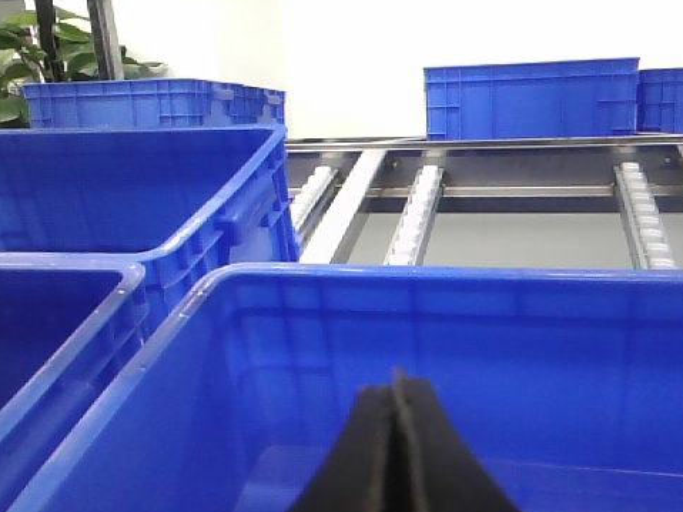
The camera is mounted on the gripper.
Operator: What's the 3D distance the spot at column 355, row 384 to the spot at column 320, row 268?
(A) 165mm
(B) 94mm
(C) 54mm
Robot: B
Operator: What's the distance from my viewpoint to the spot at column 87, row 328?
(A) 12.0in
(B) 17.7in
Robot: B
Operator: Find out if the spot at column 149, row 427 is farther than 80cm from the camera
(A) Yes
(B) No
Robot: B
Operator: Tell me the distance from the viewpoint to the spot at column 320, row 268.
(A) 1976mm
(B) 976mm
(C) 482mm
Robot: C
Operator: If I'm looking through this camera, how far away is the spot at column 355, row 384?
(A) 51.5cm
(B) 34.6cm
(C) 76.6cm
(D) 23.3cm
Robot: A
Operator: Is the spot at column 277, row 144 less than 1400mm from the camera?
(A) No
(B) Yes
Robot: B
